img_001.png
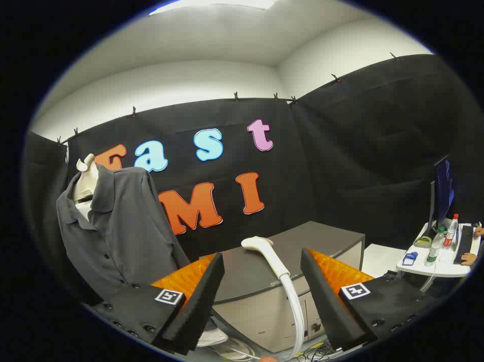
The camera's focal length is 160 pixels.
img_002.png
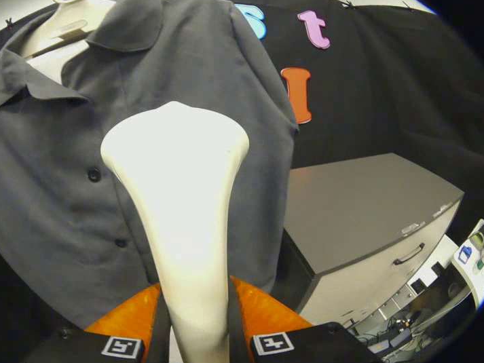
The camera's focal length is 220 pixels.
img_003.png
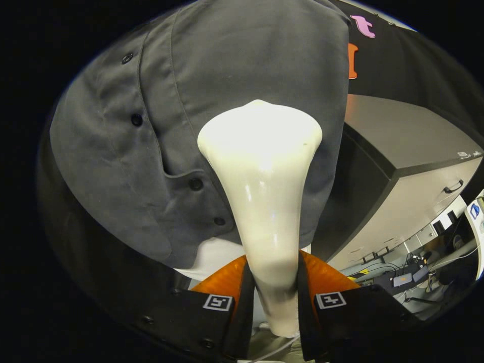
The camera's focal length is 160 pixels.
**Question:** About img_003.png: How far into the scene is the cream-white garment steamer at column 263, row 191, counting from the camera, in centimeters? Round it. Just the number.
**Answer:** 11

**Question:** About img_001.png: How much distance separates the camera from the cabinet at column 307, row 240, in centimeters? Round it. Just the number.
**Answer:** 55

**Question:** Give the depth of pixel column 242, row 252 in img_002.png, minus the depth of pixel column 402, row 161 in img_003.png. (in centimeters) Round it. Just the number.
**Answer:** 19

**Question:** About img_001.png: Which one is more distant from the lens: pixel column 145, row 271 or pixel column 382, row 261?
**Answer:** pixel column 382, row 261

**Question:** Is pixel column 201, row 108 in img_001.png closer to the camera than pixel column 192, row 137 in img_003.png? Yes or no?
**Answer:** no

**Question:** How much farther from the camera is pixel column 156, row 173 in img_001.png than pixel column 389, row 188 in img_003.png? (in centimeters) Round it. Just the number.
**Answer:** 81

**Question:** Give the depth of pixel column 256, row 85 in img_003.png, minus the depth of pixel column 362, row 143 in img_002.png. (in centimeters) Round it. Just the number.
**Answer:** -116

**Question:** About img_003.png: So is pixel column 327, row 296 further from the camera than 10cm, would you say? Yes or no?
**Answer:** no

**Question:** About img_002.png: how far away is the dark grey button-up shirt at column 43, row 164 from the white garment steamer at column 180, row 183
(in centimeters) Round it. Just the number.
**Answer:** 19

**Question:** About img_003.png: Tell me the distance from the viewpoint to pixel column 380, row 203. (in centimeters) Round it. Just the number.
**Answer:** 16

